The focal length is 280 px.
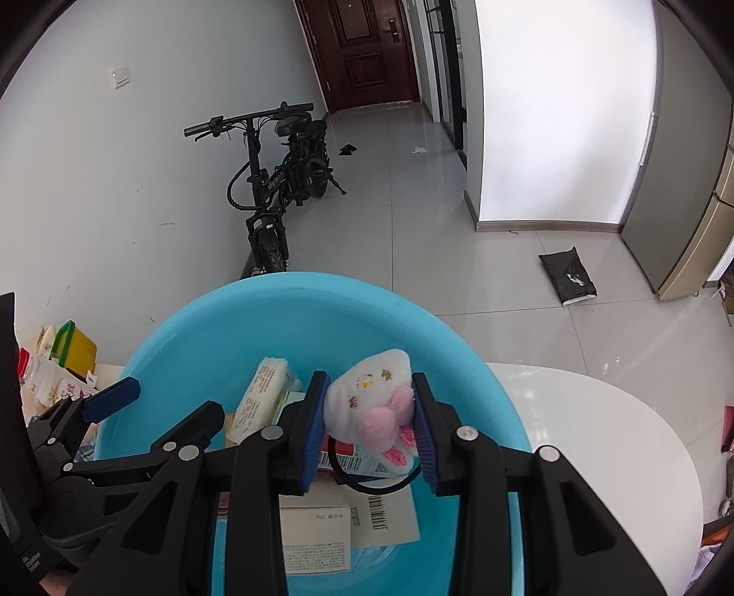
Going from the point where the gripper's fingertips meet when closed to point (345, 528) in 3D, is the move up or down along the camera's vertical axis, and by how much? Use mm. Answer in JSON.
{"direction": "down", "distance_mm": 92}

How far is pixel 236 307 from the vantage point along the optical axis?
19.2 cm

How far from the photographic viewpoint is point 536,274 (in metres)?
1.117

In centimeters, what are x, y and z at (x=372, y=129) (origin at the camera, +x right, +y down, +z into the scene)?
(7.3, -179.3, 244.1)

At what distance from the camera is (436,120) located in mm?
2380

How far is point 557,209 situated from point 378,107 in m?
2.862

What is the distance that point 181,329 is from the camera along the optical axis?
0.187 m

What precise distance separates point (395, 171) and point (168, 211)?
150.2cm

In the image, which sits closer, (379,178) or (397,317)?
(397,317)

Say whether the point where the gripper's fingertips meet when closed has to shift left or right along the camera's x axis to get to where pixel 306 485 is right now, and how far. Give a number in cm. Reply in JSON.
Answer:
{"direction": "left", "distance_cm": 1.7}

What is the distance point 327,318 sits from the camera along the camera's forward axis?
0.181 m

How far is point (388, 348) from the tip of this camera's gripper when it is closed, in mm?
39

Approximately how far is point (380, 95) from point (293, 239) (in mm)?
2693

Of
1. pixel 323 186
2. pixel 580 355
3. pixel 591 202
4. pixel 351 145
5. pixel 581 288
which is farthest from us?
pixel 351 145

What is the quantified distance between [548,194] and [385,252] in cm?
90.5

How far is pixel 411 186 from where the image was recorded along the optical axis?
5.526 ft

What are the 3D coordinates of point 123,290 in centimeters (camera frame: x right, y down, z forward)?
(-80.6, -5.6, 67.9)

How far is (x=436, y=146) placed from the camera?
6.554ft

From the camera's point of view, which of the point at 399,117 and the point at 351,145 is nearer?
the point at 351,145

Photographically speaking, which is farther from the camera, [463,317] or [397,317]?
[463,317]

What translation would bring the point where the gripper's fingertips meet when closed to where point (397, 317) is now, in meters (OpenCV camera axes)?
(0.017, -0.031, 0.025)

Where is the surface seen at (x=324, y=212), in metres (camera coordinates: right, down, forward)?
(-0.260, -0.601, 1.692)

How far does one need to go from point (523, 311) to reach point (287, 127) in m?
1.352

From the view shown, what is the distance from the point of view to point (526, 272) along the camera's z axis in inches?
44.70

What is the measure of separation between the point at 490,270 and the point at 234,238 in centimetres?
129.4

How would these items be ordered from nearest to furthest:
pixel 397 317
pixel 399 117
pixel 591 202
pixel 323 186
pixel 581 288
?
pixel 397 317 < pixel 581 288 < pixel 591 202 < pixel 323 186 < pixel 399 117

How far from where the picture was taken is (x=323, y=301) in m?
0.177
